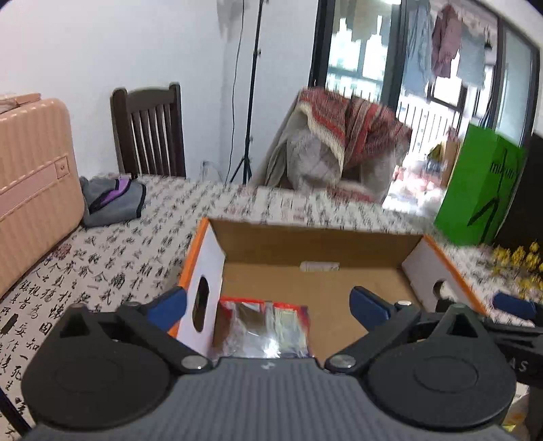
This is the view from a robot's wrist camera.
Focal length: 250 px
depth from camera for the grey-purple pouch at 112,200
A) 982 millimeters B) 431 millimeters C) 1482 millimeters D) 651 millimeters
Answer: B)
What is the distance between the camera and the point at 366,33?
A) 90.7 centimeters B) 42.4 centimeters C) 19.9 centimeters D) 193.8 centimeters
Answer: D)
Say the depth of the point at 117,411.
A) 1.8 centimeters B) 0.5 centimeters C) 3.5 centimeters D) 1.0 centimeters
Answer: C)
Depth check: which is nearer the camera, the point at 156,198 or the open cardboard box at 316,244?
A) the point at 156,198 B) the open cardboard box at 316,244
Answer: B)
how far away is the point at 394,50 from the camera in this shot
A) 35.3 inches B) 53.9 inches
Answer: B)
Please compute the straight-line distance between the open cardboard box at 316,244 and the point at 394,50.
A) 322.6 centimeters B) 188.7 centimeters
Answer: B)
